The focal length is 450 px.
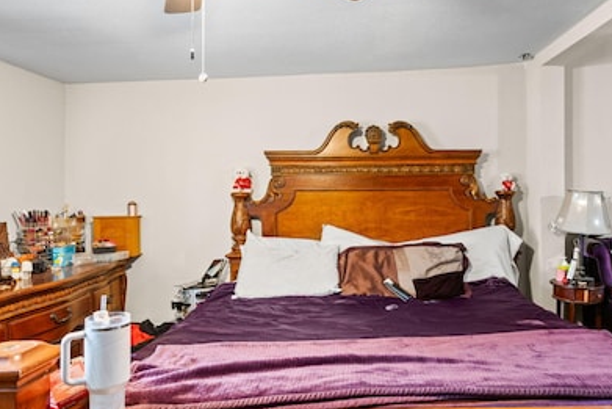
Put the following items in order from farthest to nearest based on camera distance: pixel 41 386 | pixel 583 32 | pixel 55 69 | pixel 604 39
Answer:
pixel 55 69, pixel 604 39, pixel 583 32, pixel 41 386

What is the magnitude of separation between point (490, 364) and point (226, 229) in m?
2.64

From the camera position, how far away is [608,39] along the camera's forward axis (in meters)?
2.89

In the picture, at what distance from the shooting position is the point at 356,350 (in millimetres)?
1584

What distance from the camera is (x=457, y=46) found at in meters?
2.81

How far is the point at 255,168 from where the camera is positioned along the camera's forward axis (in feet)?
12.0

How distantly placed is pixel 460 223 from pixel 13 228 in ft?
10.5

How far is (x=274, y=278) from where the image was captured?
288 centimetres

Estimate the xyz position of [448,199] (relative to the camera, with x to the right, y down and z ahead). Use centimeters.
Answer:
(107, -4, 327)

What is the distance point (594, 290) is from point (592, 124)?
1222 mm

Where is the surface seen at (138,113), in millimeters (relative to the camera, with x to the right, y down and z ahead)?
(-1307, -735, 3867)

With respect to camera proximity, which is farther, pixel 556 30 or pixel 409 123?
pixel 409 123

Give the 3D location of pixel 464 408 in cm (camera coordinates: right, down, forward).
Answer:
(44, 55, 121)

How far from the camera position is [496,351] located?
154 cm

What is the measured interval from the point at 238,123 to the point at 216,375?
2544mm

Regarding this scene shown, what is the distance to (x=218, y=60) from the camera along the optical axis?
325 centimetres

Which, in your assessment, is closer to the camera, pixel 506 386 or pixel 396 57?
pixel 506 386

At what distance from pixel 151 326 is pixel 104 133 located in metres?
1.62

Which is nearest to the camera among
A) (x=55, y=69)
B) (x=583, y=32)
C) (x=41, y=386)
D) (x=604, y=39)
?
(x=41, y=386)

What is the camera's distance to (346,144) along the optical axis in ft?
11.2

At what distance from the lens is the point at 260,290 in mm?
2810

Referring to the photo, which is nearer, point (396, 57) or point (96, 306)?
point (396, 57)

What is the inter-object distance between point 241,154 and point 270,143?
9.5 inches
